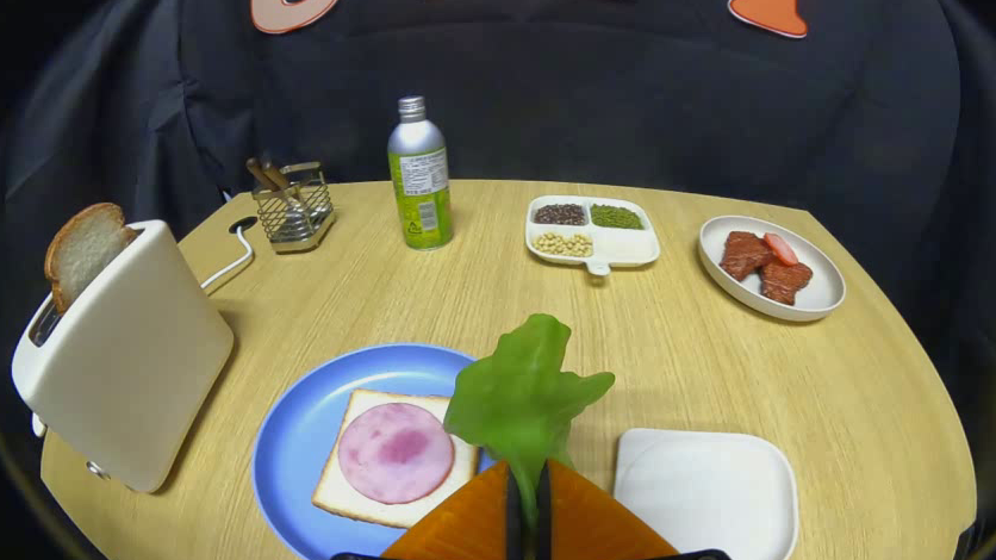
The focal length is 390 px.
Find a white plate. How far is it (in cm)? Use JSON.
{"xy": [623, 246], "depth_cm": 44.4}
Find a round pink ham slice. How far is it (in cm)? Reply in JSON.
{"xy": [396, 454], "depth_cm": 21.5}
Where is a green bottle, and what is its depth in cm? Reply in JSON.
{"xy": [417, 144], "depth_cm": 35.8}
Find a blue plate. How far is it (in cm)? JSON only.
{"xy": [406, 368], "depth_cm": 28.5}
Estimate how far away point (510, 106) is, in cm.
59.3
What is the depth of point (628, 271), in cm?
43.2
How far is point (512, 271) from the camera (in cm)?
42.6
